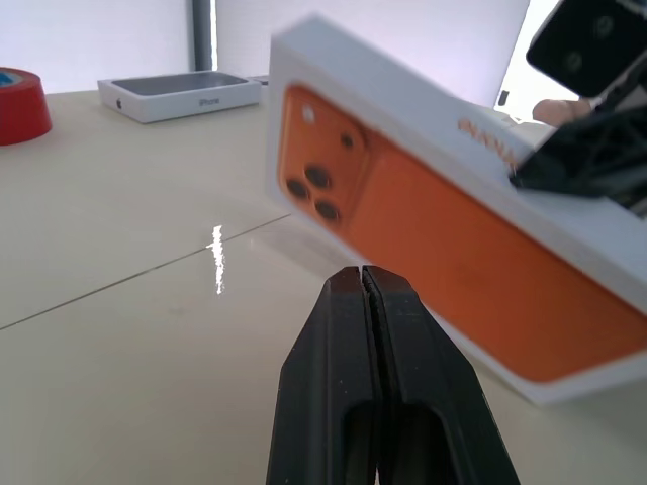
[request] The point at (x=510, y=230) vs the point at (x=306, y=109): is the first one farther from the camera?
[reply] no
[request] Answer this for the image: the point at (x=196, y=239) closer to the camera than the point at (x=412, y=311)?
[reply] no
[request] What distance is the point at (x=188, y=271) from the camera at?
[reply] 0.244 m
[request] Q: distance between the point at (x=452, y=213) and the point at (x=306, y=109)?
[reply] 0.078 m
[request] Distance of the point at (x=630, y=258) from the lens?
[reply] 0.133 m
